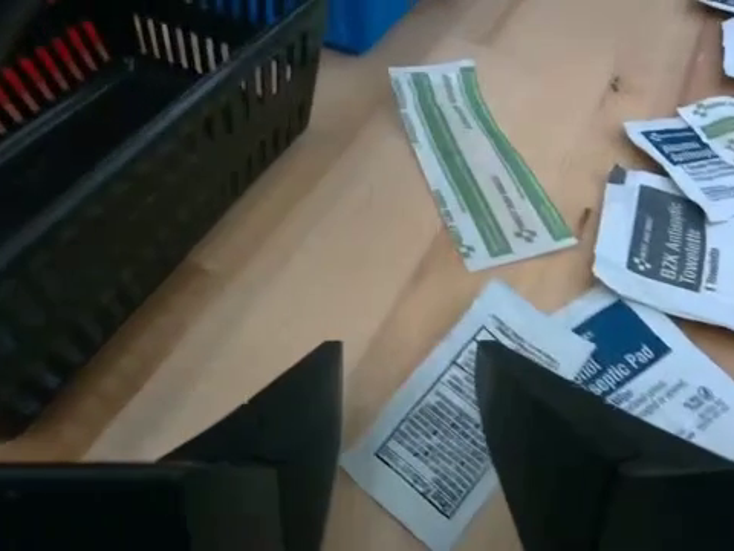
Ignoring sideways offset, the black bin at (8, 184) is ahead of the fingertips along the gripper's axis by 6.5 centimetres.
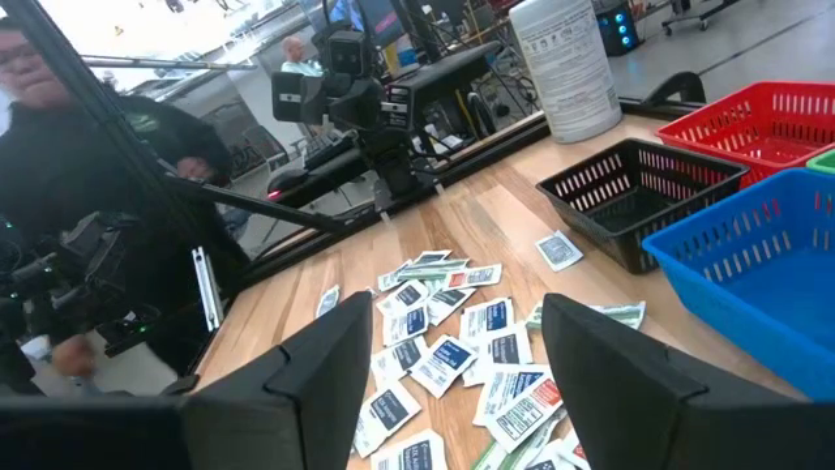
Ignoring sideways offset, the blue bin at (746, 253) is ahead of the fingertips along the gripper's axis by 17.0 centimetres.
